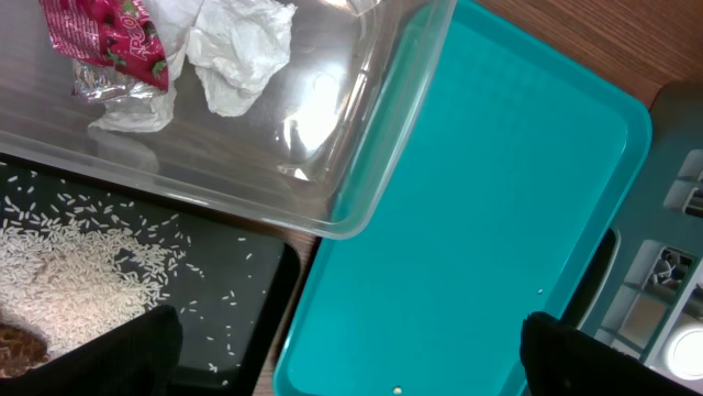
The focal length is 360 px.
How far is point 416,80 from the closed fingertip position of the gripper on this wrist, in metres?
0.159

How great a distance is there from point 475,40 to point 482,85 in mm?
40

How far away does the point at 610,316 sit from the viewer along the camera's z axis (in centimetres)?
37.1

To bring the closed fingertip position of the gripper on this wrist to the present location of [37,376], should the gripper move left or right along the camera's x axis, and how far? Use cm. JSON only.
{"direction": "left", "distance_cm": 5.1}

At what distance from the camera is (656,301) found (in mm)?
340

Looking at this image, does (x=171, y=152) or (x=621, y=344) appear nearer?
(x=171, y=152)

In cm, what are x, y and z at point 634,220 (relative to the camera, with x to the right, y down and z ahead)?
(29.9, 2.3, 37.4)

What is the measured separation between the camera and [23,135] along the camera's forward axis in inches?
9.73

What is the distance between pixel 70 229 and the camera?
0.886ft

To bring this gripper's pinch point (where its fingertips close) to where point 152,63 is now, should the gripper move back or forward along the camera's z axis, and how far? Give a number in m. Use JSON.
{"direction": "forward", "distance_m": 0.123}

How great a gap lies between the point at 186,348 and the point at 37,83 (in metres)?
0.237

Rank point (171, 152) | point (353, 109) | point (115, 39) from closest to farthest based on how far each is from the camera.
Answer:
point (115, 39)
point (171, 152)
point (353, 109)

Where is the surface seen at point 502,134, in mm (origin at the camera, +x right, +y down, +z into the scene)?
(146, -62, 347)

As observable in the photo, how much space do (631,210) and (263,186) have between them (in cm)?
38.3

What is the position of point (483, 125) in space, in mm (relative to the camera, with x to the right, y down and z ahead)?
(125, -69, 339)

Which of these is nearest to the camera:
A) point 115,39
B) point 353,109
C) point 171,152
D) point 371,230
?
point 115,39

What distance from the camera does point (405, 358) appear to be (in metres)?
0.386

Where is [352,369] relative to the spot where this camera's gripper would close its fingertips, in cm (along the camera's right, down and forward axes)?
(0.1, 14.4, 27.6)

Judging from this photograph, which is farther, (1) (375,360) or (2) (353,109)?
(1) (375,360)

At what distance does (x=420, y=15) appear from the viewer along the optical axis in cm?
28.5

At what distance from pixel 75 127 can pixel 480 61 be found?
33.1cm

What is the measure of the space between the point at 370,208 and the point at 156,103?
160 mm

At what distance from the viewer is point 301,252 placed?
0.326 m

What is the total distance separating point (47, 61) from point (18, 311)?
191mm

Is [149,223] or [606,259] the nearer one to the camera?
[149,223]

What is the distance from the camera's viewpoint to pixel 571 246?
0.406 m

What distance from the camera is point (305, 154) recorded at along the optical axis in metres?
0.301
